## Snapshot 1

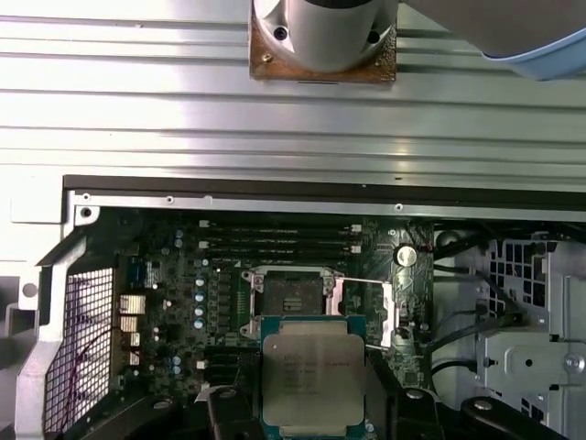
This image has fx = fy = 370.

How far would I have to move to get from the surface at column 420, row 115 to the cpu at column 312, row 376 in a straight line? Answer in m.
around 0.335 meters
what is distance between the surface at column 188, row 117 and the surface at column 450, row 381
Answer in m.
around 0.394 meters
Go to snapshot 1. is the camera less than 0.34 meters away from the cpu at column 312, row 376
yes
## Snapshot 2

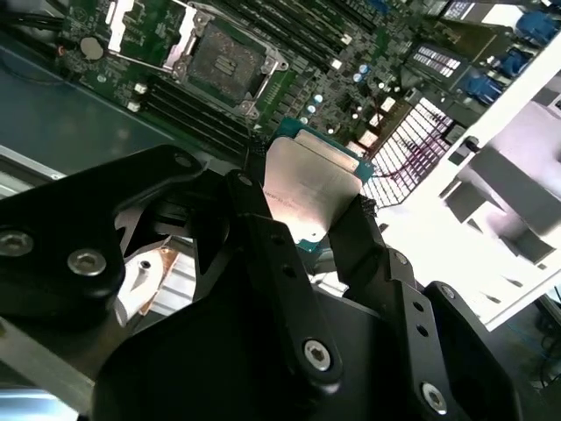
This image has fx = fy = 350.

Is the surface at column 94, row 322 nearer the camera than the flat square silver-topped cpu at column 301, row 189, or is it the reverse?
the surface at column 94, row 322
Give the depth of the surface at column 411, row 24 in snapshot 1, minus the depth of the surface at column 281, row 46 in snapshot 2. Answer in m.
0.083 meters
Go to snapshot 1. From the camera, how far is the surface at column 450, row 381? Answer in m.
around 0.378 meters
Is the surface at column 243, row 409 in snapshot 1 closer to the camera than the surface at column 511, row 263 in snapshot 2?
yes
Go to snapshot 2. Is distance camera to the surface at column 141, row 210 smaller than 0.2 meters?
yes
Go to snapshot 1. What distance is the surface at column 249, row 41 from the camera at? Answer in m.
around 0.389 meters
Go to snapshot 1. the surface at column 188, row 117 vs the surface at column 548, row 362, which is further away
the surface at column 188, row 117
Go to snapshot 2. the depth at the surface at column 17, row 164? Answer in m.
around 0.222 meters
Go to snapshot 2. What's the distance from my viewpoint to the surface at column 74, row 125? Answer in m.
around 0.309 meters
